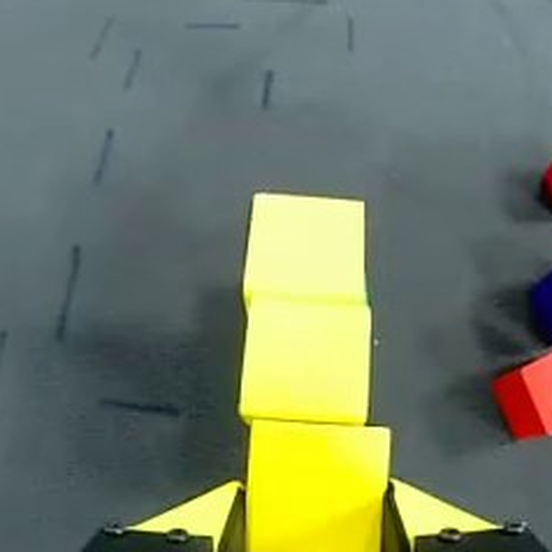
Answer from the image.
[request] Quick check: is the placed yellow cube seen at (307, 351) narrow enough for fingers that open to 5.7 centimetres? Write 1 for yes and 0 for no.
[reply] 1
[request] Which side is the red cube seen at (546, 395) on compared to the placed yellow cube seen at (307, 351) in the image, right or left?
[reply] Right.
[request] The placed yellow cube seen at (307, 351) is staying where it is; to get the red cube seen at (546, 395) there, must it go farther from the camera or closer to it?
[reply] Closer.
